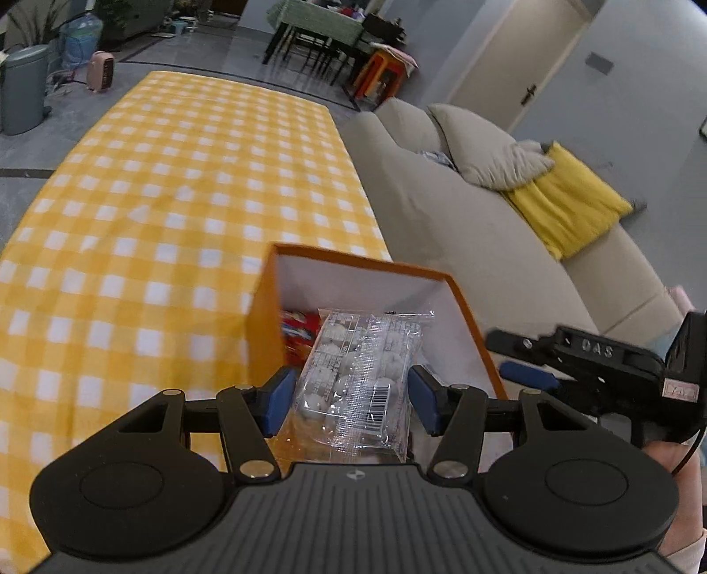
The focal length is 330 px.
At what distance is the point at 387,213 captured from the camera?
0.882 metres

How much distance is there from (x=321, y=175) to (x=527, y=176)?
87.1cm

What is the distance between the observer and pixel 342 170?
2.254ft

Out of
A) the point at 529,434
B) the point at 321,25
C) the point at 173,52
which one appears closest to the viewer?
the point at 529,434

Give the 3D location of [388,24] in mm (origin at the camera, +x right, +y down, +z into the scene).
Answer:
(312, -2578, 2345)

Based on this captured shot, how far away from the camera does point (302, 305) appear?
35.7 cm

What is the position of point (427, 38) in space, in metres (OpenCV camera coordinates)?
(0.658, -2.346, 2.282)

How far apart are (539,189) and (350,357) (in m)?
1.219

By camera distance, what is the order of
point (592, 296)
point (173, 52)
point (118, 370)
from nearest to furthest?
point (118, 370), point (592, 296), point (173, 52)

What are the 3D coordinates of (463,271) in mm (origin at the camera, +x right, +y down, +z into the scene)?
(235, -52, 690)

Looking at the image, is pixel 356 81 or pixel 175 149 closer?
pixel 175 149

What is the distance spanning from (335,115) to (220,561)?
2597 millimetres

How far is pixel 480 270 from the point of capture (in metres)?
0.700

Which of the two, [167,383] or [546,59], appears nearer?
[167,383]

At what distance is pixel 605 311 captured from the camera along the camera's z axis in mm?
886

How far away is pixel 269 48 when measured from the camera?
100.29 inches

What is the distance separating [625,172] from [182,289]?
1595 millimetres

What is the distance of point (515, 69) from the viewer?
2.119 m

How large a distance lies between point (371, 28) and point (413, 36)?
17.42 inches

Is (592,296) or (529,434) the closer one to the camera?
(529,434)

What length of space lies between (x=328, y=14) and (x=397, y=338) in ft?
11.010

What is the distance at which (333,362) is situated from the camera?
0.482 feet

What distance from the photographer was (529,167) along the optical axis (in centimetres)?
106.6
